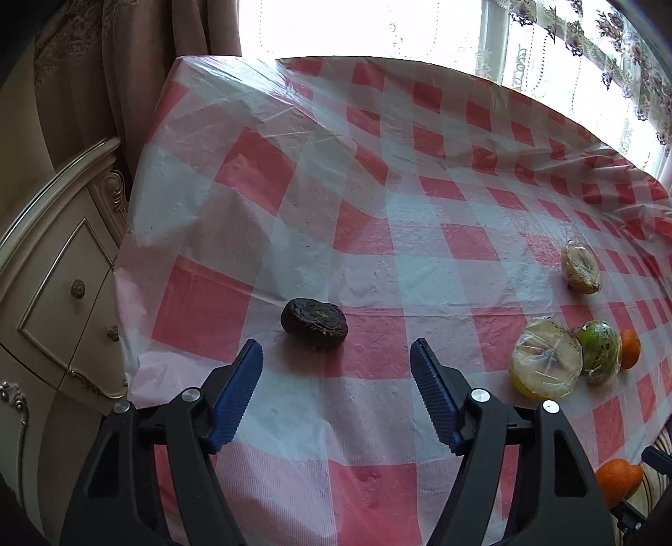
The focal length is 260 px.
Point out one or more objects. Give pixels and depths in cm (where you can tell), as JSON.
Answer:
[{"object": "wrapped fruits", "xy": [546, 363], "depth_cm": 12.3}, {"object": "bright window", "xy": [357, 25]}, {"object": "checked tablecloth", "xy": [378, 209], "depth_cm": 26.8}, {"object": "dark wrinkled fruit", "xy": [314, 323], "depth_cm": 14.7}, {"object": "cream cabinet", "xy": [55, 273]}]

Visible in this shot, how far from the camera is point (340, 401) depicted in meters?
0.141

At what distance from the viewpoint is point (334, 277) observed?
20.5 centimetres

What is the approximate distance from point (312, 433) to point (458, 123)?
50.4cm

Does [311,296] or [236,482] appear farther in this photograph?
[311,296]

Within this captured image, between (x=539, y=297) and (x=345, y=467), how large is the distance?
22.3 cm

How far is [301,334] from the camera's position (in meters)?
0.147

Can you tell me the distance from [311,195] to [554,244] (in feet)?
1.015

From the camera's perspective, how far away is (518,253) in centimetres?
23.3

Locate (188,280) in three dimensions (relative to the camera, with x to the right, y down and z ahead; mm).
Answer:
(-92, 1, 142)

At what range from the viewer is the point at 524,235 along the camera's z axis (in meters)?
0.255

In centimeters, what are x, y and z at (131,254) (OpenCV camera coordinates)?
(-11.9, -1.4, 11.5)

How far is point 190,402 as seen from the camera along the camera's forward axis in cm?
6.7

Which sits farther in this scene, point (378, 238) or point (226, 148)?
point (378, 238)

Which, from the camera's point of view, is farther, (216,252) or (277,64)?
(277,64)

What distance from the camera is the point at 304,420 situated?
5.15 inches

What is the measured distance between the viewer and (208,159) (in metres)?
0.146

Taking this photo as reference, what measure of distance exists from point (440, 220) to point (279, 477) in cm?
27.0
